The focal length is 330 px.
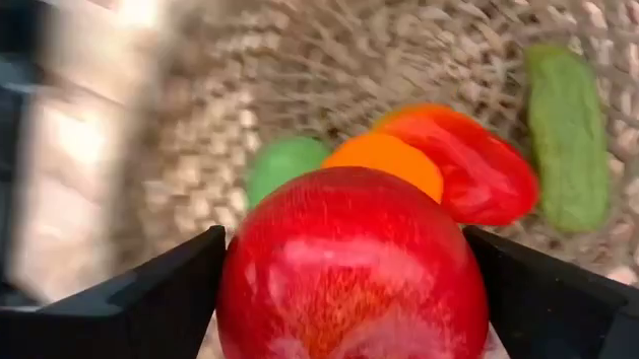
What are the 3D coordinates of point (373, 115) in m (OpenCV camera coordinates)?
(0.044, -0.053, 0.274)

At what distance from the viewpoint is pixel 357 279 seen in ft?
0.24

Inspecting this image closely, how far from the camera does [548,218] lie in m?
0.23

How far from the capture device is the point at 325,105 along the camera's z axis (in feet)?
0.94

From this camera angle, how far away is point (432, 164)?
206 mm

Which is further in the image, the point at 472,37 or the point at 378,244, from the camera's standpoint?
the point at 472,37

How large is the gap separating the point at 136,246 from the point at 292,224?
0.39 metres

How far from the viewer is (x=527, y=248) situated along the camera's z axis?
87 millimetres

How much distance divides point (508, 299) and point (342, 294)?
0.151 ft

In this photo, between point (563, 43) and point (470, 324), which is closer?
point (470, 324)

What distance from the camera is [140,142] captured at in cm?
37.0

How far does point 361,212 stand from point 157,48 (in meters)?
0.35

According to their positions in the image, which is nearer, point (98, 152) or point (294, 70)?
point (294, 70)

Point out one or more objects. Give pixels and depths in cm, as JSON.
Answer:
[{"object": "red apple", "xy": [354, 271], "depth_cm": 7.4}]

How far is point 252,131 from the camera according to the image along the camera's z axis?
31.3 centimetres

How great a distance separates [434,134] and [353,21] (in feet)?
0.40

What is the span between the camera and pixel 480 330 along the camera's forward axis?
0.08 metres

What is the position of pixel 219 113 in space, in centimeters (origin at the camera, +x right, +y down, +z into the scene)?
(-10.0, -6.7, 33.2)
